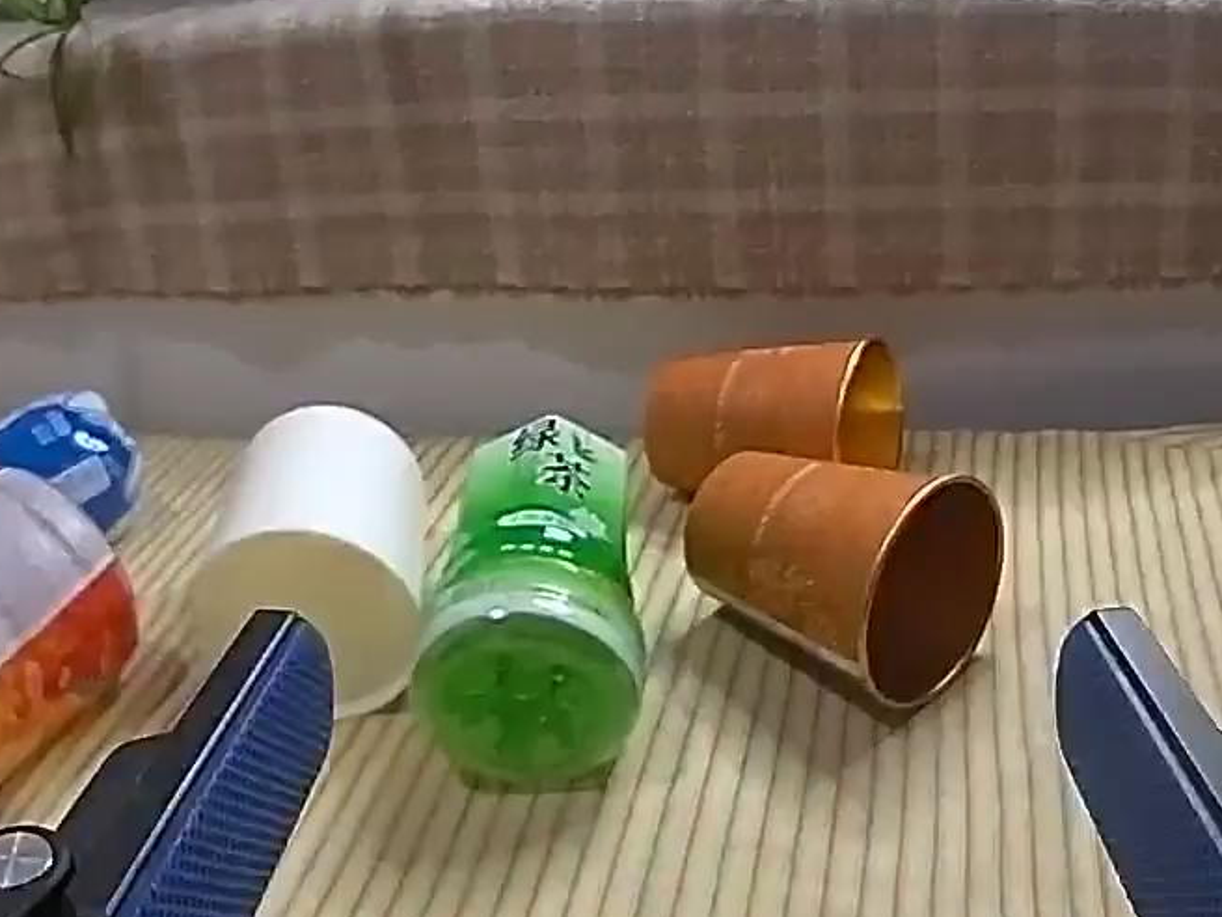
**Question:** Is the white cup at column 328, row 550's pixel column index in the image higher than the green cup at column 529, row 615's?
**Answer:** no

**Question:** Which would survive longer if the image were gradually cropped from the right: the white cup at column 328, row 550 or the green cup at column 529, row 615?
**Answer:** the white cup

